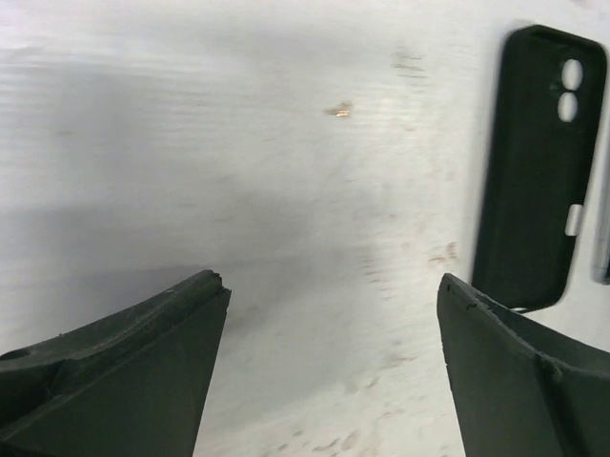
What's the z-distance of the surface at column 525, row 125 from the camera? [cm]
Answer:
20.4 centimetres
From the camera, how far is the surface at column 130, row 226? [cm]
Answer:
14.4 centimetres
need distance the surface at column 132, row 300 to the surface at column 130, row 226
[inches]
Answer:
1.0 inches
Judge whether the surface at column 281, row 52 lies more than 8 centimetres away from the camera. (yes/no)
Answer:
yes
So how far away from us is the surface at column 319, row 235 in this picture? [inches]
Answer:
6.9 inches
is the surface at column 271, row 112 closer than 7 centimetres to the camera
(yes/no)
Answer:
no
